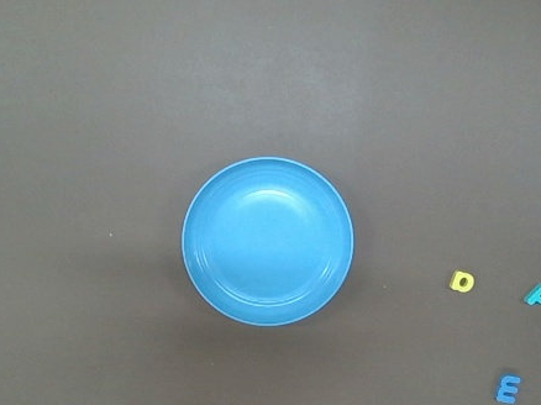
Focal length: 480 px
[request] Is the blue plate's width bigger than 100 millimeters? Reply YES or NO.
[reply] YES.
[request] How far away does the blue plate sit from the point where this was shot?
[reply] It's roughly 569 millimeters from the lens.
